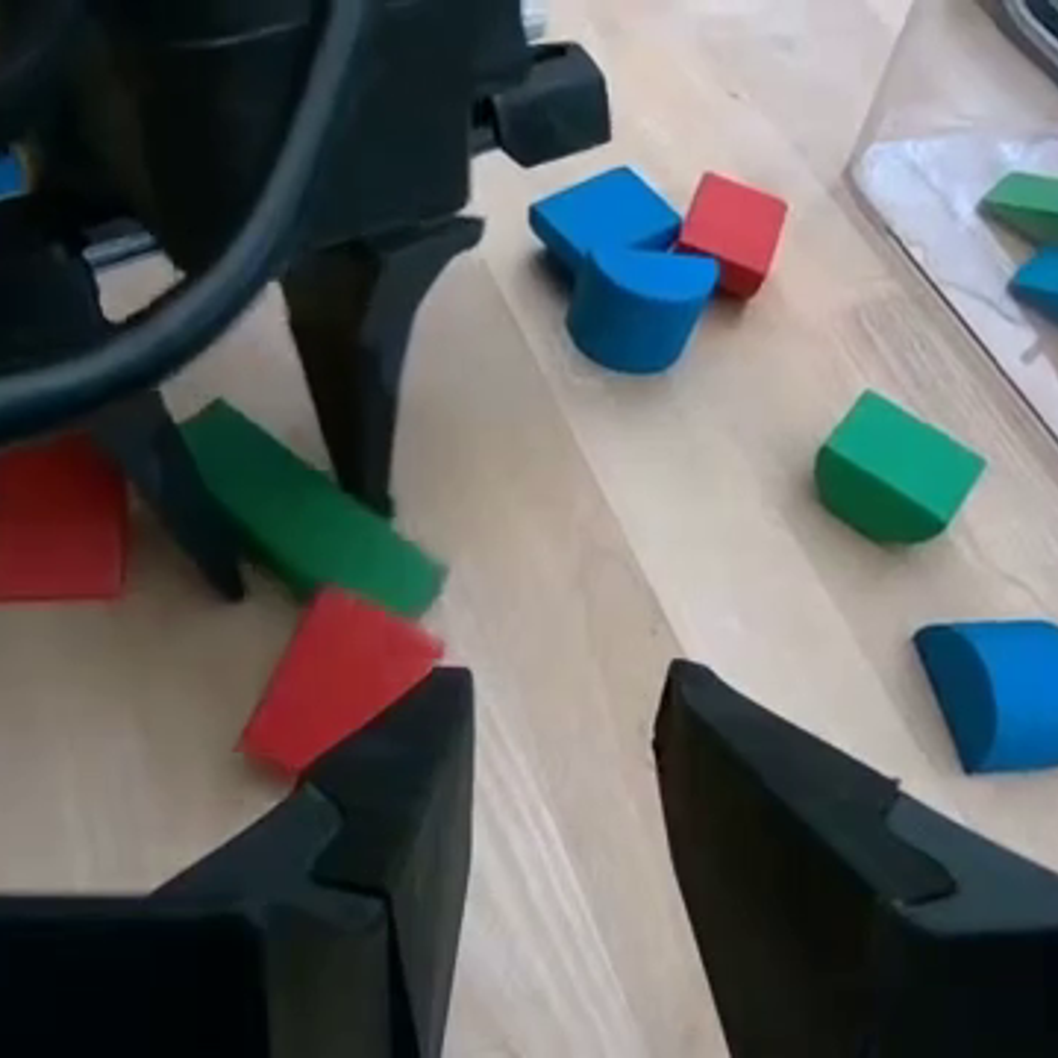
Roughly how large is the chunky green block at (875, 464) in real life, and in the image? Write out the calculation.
True size ≈ 3.7 cm
Endpoints: (830, 435), (953, 516)
Size in pixels = √((953 - 830)² + (516 - 435)²) = 147 px
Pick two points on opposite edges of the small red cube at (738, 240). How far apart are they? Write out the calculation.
True size ≈ 2.9 cm
Endpoints: (685, 220), (773, 253)
Size in pixels = √((773 - 685)² + (253 - 220)²) = 94 px
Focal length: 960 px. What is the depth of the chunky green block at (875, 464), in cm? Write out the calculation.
Distance from the camera = focal length × true size / size in pixels = 960 × 3.7 / 147 = 24.2 cm
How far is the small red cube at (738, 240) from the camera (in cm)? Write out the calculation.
Distance from the camera = focal length × true size / size in pixels = 960 × 2.9 / 94 = 29.6 cm
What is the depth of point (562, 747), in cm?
21.9
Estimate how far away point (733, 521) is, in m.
0.26
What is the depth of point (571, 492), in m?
0.26
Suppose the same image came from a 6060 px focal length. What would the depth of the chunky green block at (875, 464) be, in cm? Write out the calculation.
Distance from the camera = focal length × true size / size in pixels = 6060 × 3.7 / 147 = 152.5 cm
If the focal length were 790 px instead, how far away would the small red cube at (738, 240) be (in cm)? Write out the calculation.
Distance from the camera = focal length × true size / size in pixels = 790 × 2.9 / 94 = 24.4 cm
